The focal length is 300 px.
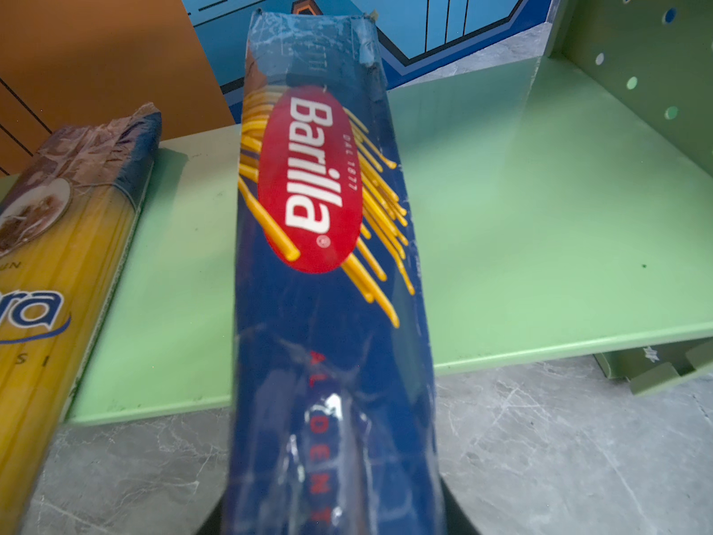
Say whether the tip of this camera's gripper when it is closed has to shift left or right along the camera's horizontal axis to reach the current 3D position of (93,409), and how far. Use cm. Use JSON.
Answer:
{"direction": "left", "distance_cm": 10.6}

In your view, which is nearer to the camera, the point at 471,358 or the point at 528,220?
the point at 471,358

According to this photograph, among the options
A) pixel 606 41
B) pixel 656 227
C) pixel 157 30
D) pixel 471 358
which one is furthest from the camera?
pixel 157 30

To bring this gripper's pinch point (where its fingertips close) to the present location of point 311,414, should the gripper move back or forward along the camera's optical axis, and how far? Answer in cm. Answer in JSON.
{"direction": "back", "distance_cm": 3.7}

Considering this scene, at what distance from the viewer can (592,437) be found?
0.679 ft

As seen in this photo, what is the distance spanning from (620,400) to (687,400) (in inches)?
1.54

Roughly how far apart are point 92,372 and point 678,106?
30.6 cm

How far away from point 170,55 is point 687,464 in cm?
56.1

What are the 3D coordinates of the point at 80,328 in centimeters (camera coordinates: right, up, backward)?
(-12.7, -2.6, -13.0)

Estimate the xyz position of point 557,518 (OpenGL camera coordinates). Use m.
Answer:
(0.118, -0.138, -0.187)

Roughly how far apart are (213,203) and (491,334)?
16.7 cm

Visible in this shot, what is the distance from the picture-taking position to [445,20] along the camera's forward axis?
18.55 inches

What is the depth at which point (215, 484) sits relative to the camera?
212 mm

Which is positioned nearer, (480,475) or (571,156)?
(571,156)

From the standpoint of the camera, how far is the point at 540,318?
12.2cm

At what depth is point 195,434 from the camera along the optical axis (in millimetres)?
231

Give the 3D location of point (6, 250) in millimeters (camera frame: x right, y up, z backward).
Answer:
(-174, 8, -137)

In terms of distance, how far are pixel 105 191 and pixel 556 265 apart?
237 millimetres

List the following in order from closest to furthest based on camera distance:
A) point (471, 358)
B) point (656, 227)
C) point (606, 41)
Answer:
point (471, 358) < point (656, 227) < point (606, 41)

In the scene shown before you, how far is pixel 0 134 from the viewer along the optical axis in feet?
1.024

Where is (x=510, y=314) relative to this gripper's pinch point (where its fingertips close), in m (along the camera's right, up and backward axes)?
(0.068, 0.032, -0.030)

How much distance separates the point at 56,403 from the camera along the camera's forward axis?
115 mm

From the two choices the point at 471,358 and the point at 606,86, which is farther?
the point at 606,86

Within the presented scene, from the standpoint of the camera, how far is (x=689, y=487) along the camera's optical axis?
19.0 centimetres

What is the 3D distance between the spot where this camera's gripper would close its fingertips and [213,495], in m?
0.180

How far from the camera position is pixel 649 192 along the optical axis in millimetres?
148

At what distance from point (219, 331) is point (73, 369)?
0.208 feet
